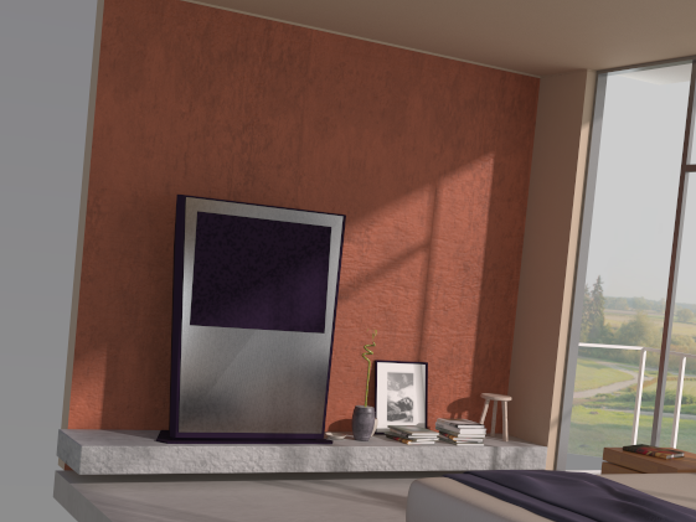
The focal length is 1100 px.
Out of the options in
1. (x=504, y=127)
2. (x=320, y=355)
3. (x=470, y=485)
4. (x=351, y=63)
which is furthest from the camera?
(x=504, y=127)

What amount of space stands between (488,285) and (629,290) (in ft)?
55.0

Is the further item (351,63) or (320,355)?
(351,63)

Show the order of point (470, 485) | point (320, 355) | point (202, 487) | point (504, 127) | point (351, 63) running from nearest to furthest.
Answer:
point (470, 485) < point (202, 487) < point (320, 355) < point (351, 63) < point (504, 127)

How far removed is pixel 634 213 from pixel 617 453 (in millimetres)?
18952

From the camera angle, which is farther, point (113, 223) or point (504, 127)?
point (504, 127)

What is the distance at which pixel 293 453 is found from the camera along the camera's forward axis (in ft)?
24.0

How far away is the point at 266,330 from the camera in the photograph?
7.33m

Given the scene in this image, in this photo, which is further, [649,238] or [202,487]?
[649,238]

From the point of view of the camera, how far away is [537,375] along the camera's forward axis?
8.49 metres

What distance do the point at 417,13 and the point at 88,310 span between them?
9.39ft

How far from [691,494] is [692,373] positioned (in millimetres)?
20039

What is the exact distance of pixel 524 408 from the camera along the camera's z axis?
28.2 ft

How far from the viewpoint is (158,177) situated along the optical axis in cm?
741

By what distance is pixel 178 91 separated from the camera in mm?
7449

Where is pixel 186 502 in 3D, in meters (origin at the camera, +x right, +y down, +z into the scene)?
(-0.97, 1.45, 6.58)

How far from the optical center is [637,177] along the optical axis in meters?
24.6

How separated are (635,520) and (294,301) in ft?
11.5

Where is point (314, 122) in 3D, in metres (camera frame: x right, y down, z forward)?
(-0.24, -0.99, 7.92)

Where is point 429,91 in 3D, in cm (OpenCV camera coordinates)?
(62, -128, 835)

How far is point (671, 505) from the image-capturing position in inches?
189

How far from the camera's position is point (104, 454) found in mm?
6727

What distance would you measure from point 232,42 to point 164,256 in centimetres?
152
